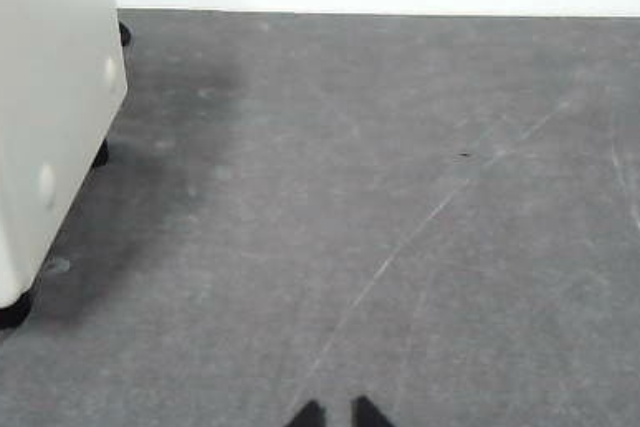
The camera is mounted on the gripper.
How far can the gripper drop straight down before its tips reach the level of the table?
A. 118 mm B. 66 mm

A. 118 mm

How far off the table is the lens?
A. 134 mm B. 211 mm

B. 211 mm

